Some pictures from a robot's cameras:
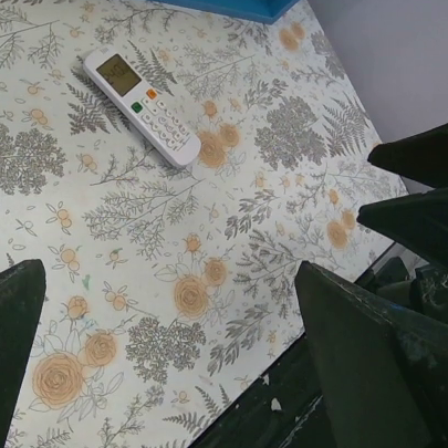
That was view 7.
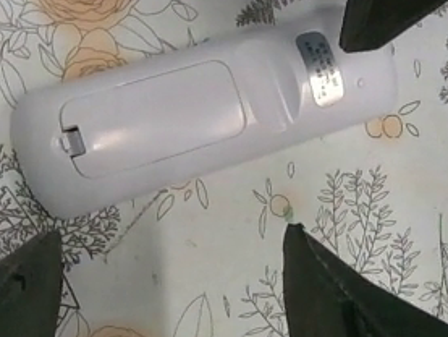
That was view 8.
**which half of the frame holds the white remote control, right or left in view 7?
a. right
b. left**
b.

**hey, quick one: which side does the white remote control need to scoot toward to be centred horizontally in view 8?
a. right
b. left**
a.

